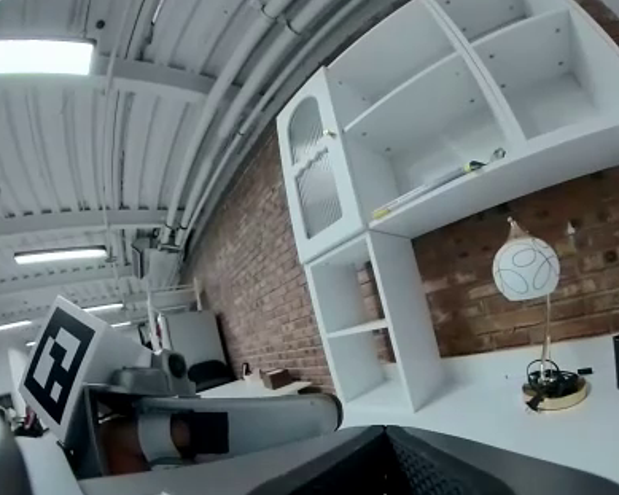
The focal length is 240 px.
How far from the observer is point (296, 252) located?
4.701ft

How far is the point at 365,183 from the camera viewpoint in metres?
0.696

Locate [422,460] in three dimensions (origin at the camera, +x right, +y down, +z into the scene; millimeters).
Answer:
(35, 74, 57)

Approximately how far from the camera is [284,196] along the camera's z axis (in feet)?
5.138

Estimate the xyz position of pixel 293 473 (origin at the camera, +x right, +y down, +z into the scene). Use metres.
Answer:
(-0.010, 0.064, 0.054)

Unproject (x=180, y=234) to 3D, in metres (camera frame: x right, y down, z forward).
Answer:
(-1.616, -0.199, 3.098)

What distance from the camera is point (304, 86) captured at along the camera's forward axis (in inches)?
34.97

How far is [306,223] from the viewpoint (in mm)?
827

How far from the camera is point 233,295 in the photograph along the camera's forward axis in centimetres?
227.7

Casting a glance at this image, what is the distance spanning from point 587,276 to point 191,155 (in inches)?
94.07

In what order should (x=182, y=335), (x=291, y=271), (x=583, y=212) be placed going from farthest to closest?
(x=182, y=335) → (x=291, y=271) → (x=583, y=212)

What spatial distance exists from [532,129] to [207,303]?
10.900 feet

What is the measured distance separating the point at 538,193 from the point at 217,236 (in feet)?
8.811

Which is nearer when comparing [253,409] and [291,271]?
[253,409]

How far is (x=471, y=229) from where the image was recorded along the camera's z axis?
659mm

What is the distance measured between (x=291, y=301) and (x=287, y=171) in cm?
81.2

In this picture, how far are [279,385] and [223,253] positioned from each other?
4.975 feet

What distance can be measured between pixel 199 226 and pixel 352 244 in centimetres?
304.3

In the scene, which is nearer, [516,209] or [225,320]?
[516,209]

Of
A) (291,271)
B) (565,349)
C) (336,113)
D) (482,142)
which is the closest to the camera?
(565,349)

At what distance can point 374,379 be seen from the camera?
2.506 feet

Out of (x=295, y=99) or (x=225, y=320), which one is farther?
(x=225, y=320)

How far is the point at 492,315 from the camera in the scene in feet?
1.887
